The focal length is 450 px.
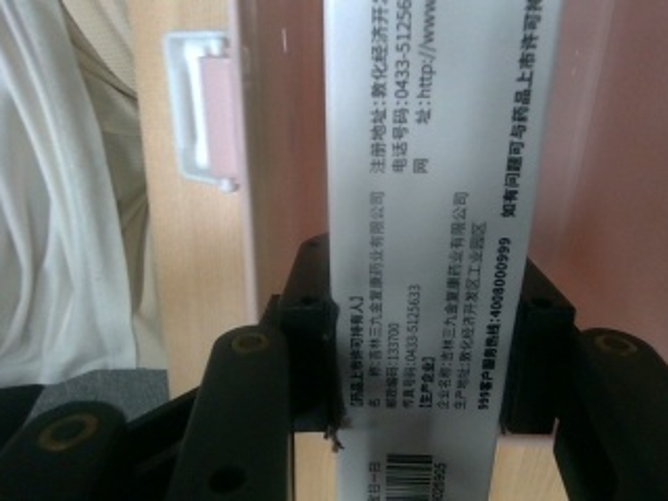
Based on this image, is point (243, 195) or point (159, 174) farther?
point (159, 174)

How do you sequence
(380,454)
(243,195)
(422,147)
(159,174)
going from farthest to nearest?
(159,174)
(243,195)
(380,454)
(422,147)

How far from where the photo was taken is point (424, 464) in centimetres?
8.6

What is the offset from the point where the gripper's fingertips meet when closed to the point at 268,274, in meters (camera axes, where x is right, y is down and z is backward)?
(-0.036, -0.001, -0.033)

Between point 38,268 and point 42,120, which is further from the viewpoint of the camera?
point 38,268

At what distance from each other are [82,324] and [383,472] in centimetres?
31.7

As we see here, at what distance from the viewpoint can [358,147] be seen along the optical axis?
0.065 meters

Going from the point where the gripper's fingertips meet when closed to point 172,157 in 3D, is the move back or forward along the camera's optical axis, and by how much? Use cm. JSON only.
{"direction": "forward", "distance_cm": 14.6}

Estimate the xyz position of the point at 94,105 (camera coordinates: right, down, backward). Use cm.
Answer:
(-14.9, -9.1, -29.1)

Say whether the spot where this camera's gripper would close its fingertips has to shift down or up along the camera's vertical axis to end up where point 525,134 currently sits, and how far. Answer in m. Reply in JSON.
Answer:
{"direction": "up", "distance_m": 0.025}

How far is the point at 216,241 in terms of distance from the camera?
27.5 cm

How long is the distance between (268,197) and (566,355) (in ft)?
0.323

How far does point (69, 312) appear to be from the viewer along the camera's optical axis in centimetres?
33.4

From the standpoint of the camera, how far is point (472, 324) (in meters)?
0.074

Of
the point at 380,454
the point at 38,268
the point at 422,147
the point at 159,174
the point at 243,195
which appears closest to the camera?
the point at 422,147

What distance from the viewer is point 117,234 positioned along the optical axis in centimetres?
31.5

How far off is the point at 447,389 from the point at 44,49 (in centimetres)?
29.2

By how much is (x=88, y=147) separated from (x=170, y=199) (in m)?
0.069

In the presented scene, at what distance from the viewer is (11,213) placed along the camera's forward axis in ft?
0.932

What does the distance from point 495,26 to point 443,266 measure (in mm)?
34

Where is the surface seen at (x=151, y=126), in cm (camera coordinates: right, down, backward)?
(-9.9, -6.8, -25.3)

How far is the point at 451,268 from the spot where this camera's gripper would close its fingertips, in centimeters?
4.2

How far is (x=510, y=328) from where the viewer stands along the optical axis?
7.4cm

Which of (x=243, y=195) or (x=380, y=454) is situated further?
(x=243, y=195)

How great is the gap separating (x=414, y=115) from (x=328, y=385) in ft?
0.157

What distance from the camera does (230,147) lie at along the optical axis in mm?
128

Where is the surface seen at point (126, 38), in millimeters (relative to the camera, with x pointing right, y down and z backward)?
(-125, -128, -280)
